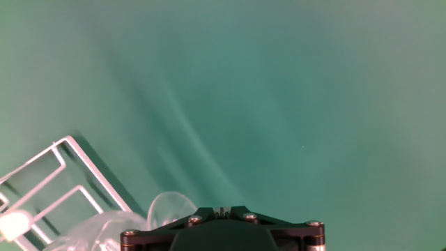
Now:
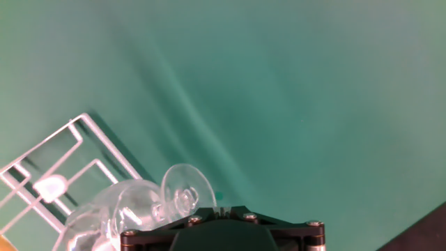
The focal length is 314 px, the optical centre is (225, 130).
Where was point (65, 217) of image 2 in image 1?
[44, 247]
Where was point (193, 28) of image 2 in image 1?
[187, 49]
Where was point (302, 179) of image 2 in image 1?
[303, 212]
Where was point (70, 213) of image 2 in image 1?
[49, 242]
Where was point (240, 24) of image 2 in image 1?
[237, 45]
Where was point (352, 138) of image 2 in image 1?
[357, 169]
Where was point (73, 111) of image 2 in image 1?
[57, 133]
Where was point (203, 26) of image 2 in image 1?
[197, 47]
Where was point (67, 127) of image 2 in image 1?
[50, 150]
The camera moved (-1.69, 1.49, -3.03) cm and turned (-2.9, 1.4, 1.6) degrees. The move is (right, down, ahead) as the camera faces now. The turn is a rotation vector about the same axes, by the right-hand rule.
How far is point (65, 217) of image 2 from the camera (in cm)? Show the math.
Same point in image 1: (44, 247)
Lens distortion: small
Without the rotation = (44, 247) rotated by (2.9, -1.4, -1.6) degrees = (40, 236)
Disparity in x = 40 − 65 = -25 px
Pixels from centre = 40 − 225 = -185 px
Depth = (focal length × move right − pixels from centre × move ahead) / disparity = (314 × (-1.69) − (-185) × (-3.03)) / (-25) = (-530.66 − 560.55) / (-25) = -1091.21 / (-25) = 43.6 cm
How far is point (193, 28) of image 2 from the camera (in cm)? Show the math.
Same point in image 1: (187, 49)
Lens distortion: small
Without the rotation = (187, 49) rotated by (2.9, -1.4, -1.6) degrees = (176, 33)
Disparity in x = 176 − 193 = -17 px
Pixels from centre = 176 − 225 = -49 px
Depth = (focal length × move right − pixels from centre × move ahead) / disparity = (314 × (-1.69) − (-49) × (-3.03)) / (-17) = (-530.66 − 148.47) / (-17) = -679.13 / (-17) = 39.9 cm
